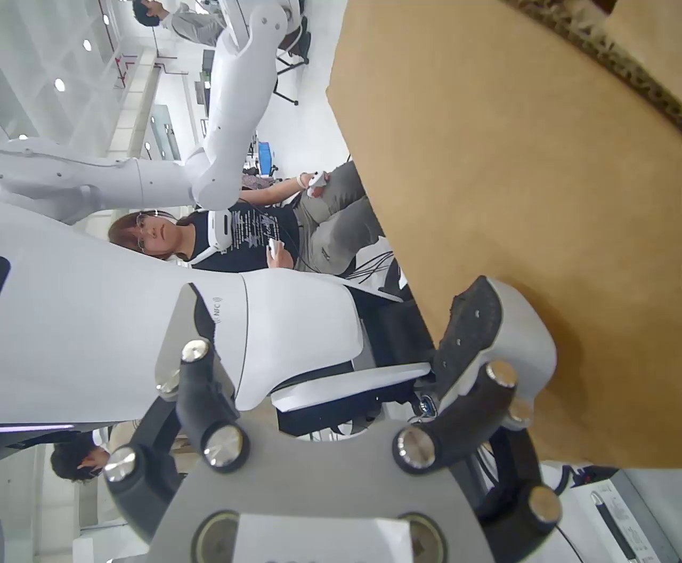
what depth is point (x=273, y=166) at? 3.813 m.
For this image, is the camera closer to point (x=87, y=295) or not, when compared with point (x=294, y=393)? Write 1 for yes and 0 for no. 1
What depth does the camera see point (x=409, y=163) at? 0.145 m.
